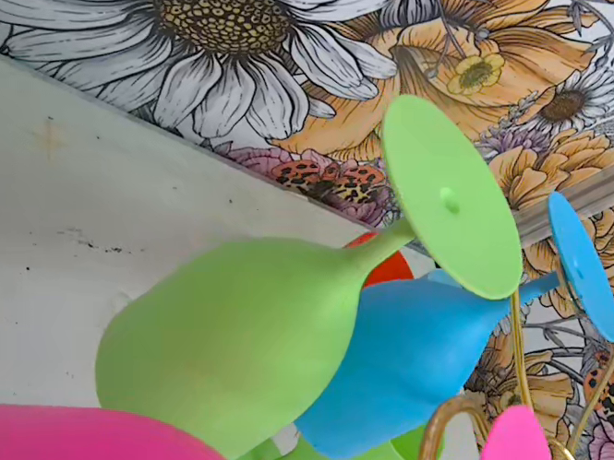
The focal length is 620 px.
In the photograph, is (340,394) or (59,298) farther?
(59,298)

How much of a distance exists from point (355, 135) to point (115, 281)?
0.967 ft

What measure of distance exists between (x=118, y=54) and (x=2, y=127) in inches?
4.27

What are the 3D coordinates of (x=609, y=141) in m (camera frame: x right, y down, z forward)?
(0.408, -0.115, 0.775)

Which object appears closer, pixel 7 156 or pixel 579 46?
pixel 7 156

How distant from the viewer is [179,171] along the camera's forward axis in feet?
2.05

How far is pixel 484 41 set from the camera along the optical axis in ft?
1.96

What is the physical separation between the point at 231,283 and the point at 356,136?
0.48 metres

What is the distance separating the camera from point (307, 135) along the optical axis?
0.69 metres

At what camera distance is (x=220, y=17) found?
1.797 feet

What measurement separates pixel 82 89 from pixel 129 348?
39.5 cm

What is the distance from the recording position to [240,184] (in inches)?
26.83

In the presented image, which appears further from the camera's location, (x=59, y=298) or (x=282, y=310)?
(x=59, y=298)

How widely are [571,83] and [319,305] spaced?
54.7 cm

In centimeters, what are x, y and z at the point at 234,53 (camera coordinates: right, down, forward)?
(-5.5, -14.4, 58.3)

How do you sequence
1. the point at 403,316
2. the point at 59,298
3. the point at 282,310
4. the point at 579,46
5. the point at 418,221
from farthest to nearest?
the point at 579,46, the point at 59,298, the point at 403,316, the point at 282,310, the point at 418,221

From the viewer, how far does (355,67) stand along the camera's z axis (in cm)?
61.1

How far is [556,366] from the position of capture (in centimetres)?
85.3

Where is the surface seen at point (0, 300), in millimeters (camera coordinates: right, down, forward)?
(-185, 43, 461)

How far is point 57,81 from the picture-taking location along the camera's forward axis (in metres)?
0.58

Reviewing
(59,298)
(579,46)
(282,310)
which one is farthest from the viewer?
(579,46)

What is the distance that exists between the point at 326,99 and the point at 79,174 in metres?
0.23

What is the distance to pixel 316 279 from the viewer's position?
0.787ft
